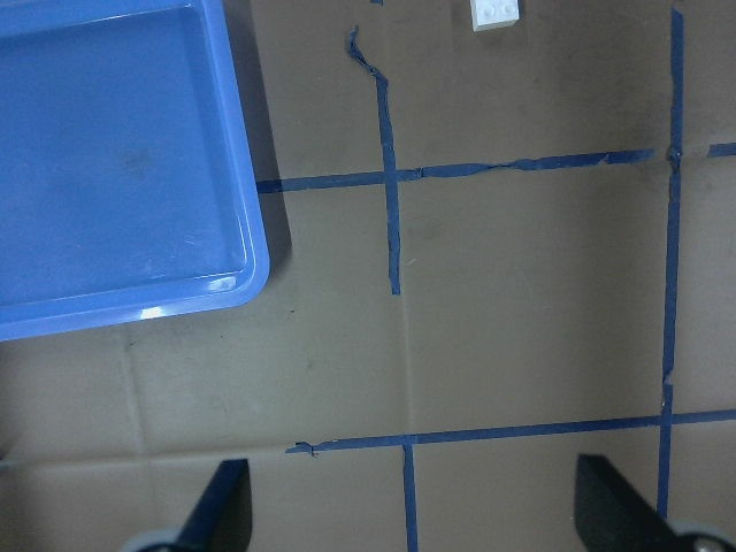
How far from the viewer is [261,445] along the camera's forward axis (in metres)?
0.493

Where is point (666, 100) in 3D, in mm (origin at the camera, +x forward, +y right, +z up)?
(431, 239, 142)

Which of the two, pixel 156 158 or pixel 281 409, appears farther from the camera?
pixel 281 409

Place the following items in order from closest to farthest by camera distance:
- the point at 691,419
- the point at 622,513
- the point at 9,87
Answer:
the point at 622,513 → the point at 9,87 → the point at 691,419

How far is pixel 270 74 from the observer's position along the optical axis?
1.401 ft

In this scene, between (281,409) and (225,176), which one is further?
(281,409)

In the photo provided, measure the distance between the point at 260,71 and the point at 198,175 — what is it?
0.098 metres

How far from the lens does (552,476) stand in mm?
497

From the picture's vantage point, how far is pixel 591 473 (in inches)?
5.31

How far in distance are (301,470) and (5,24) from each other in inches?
17.46

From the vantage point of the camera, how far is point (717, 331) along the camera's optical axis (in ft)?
1.538

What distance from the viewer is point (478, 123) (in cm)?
43.5

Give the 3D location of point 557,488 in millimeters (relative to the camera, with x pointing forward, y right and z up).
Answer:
(499, 174, -198)

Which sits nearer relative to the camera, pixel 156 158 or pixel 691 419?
pixel 156 158

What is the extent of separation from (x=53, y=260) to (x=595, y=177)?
0.463m

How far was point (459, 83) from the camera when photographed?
42.8 centimetres

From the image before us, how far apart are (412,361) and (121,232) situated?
0.273 meters

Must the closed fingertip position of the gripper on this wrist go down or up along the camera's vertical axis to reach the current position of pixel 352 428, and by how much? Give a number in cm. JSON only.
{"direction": "down", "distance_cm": 8.1}

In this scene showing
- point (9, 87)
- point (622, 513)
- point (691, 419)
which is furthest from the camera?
point (691, 419)

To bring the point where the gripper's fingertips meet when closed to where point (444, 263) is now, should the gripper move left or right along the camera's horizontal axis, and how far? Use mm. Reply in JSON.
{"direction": "right", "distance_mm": 52}

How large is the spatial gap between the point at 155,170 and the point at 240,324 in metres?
0.147

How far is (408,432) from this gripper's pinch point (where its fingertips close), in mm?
341

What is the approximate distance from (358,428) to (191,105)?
12.31 inches

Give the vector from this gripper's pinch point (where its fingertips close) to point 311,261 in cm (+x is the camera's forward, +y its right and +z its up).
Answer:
(29.7, -6.3, 7.0)

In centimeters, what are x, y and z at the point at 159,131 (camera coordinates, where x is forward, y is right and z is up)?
(43.6, -17.2, 11.8)

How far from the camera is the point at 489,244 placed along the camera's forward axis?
0.454 m

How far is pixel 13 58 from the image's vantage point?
1.392ft
